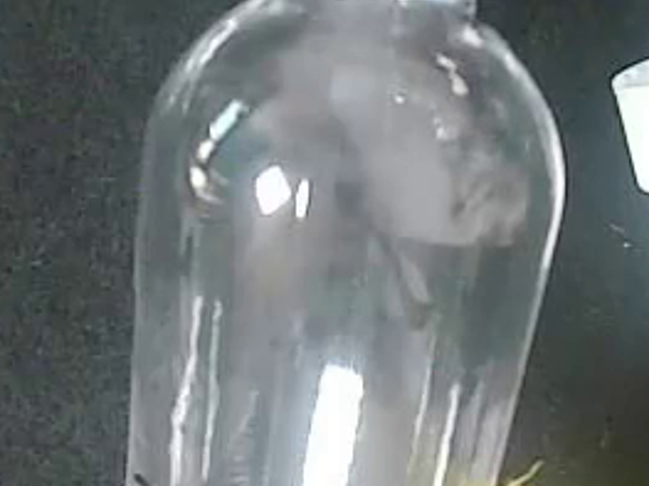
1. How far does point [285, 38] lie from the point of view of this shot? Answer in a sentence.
Looking through the camera, point [285, 38] is about 111 millimeters away.
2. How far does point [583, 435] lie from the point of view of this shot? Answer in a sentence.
Looking through the camera, point [583, 435] is about 202 millimeters away.
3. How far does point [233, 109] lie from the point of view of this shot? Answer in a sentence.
Looking through the camera, point [233, 109] is about 110 millimeters away.
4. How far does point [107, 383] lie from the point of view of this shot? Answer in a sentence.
Looking through the camera, point [107, 383] is about 212 millimeters away.
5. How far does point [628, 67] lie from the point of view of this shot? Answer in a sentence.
Looking through the camera, point [628, 67] is about 188 millimeters away.
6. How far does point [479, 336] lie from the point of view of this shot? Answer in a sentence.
Looking through the camera, point [479, 336] is about 115 millimeters away.
